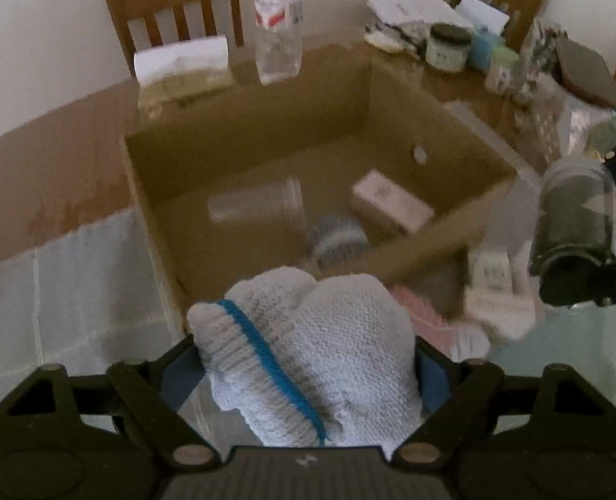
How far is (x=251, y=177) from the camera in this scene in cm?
42.6

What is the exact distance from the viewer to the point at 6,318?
1.040 feet

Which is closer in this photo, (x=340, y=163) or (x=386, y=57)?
(x=340, y=163)

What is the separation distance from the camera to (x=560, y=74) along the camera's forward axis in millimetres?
338

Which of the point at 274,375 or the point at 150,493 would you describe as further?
the point at 274,375

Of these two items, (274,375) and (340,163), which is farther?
(340,163)

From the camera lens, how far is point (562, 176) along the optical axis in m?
0.18

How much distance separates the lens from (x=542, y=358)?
0.30m

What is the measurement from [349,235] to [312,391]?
0.752 feet

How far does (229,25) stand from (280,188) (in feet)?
2.91

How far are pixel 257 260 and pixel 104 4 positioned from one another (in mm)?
981

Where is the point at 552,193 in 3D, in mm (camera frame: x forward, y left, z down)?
(183, -137, -31)

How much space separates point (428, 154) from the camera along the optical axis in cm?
39.0

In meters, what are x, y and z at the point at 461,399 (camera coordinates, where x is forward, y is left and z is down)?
(0.076, -0.034, 0.033)

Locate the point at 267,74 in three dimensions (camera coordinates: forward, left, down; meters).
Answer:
(0.535, 0.061, -0.264)

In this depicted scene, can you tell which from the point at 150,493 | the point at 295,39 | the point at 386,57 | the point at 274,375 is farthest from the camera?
the point at 386,57

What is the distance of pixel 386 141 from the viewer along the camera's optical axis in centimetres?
45.0

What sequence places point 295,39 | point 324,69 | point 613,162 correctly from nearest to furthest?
point 613,162, point 324,69, point 295,39

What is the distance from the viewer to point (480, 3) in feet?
3.38

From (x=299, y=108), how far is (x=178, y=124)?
0.14 metres

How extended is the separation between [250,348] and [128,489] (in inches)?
2.72

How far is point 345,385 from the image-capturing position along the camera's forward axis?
11.1 cm

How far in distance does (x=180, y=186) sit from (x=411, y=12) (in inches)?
39.89
